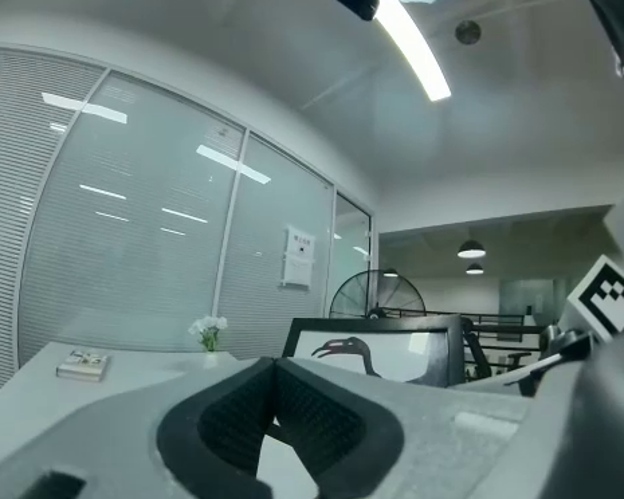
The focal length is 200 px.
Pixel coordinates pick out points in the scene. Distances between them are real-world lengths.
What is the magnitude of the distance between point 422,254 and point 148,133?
493.1 centimetres

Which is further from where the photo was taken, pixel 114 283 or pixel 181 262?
pixel 181 262

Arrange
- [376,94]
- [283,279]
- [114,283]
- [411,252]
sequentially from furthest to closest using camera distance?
[411,252] → [376,94] → [283,279] → [114,283]

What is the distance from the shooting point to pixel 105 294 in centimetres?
65.6

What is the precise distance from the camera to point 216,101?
120.7 centimetres

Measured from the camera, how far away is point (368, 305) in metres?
1.652

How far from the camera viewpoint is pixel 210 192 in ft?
3.740

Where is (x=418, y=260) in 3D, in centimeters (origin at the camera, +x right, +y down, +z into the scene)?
(237.2, 23.4, 440.1)

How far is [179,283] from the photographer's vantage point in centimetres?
95.5

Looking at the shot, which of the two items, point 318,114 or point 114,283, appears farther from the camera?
point 318,114

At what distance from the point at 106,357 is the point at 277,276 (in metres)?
1.165

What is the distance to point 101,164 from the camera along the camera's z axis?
66.2cm

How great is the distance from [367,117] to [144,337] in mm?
2911

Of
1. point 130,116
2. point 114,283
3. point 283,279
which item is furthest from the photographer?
point 283,279

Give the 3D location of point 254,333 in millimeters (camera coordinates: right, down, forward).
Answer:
(-390, 589, 1298)

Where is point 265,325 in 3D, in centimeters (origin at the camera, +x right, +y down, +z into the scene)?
(-32.9, 55.2, 137.2)

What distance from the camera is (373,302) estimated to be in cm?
163.6

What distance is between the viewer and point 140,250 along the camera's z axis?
812mm

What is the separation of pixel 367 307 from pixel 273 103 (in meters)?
1.986

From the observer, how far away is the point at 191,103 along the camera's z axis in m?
1.058

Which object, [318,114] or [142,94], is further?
[318,114]

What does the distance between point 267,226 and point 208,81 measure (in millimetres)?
1234

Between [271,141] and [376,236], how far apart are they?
6.283 feet
